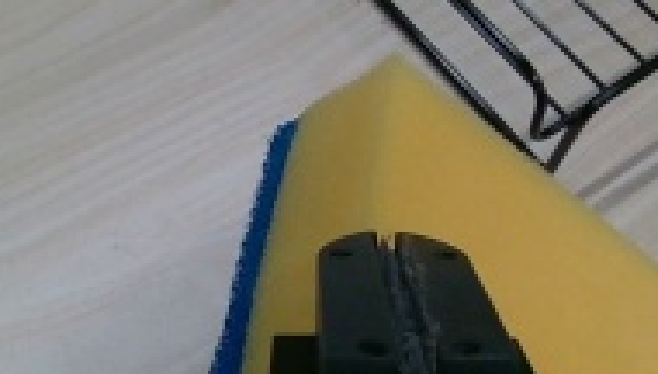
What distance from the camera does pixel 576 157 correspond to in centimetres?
26.8

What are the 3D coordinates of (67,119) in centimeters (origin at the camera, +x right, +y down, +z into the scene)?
(-9.1, -2.3, 26.3)

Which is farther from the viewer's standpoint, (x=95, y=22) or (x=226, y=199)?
(x=95, y=22)

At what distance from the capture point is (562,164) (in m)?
0.266

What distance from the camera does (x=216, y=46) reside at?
0.926 ft

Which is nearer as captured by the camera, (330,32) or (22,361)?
(22,361)

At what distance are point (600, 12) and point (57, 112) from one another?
0.211 m

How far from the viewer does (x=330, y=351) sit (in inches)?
3.14

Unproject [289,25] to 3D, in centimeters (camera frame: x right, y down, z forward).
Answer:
(-1.5, -6.0, 29.0)

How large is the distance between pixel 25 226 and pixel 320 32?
0.128 metres

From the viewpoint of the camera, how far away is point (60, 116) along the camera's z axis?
26.3 centimetres

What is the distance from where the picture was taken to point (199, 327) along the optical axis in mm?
227

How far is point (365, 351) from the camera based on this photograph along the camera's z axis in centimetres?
8.2

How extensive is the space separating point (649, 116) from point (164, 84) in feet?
0.579

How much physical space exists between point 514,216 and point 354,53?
13.7 centimetres

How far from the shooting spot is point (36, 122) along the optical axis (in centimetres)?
26.1

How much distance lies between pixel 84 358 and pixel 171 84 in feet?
0.340

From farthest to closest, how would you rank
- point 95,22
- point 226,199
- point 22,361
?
point 95,22, point 226,199, point 22,361

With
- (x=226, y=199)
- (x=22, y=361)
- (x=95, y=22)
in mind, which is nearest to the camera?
(x=22, y=361)

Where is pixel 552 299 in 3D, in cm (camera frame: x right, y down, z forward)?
(4.8, 2.4, 15.9)

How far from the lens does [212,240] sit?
24.3 centimetres

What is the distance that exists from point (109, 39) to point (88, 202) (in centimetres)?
6.8
